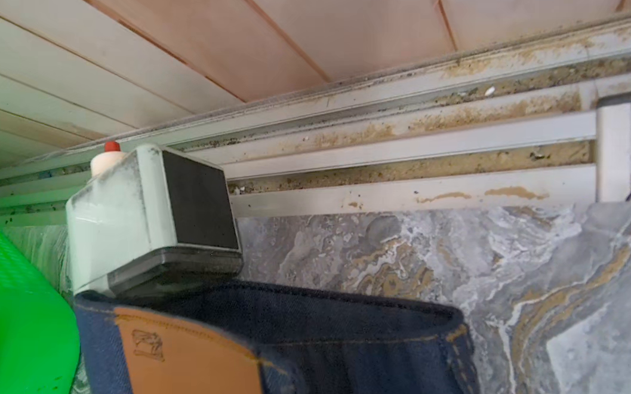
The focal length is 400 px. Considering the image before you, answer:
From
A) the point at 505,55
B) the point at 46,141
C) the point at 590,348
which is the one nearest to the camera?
the point at 590,348

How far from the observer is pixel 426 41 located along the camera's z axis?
0.649ft

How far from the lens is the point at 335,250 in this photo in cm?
18.8

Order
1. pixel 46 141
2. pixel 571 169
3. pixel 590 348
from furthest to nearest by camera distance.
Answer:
pixel 46 141
pixel 571 169
pixel 590 348

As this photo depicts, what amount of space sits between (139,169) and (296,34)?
0.318ft

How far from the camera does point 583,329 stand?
0.141m

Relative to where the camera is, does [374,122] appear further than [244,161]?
No

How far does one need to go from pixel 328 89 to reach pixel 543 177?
124mm

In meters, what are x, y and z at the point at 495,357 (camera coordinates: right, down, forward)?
(0.068, 0.057, 0.152)

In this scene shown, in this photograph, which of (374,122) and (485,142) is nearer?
(485,142)

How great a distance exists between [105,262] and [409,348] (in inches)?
4.98

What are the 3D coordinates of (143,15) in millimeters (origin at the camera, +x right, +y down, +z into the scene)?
(-81, -77, 191)

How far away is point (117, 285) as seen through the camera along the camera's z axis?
15.6 cm

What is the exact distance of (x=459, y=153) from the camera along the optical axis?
0.611 ft

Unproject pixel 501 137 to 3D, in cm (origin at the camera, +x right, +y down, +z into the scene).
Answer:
(7.7, -2.2, 17.9)

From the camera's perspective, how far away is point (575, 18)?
0.174 metres

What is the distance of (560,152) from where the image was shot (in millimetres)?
171

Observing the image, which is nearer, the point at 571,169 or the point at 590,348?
the point at 590,348

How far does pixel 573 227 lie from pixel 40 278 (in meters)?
0.332

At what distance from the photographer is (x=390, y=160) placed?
20.2 cm

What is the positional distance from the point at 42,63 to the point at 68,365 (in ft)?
0.585

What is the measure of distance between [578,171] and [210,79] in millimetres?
191

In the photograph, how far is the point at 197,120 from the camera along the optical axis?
0.291 m
